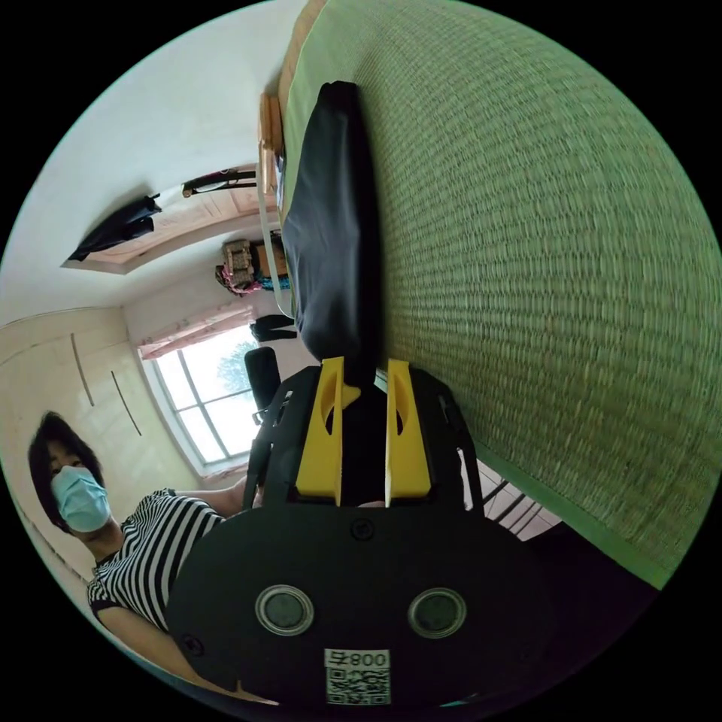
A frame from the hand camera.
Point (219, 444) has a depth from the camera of 10.3 ft.
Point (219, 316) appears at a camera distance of 7.6 ft.
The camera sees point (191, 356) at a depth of 8.3 ft.
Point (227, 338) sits 8.7 ft from the camera.
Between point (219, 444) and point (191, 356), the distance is 5.4 ft.
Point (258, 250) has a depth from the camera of 6.0 ft.
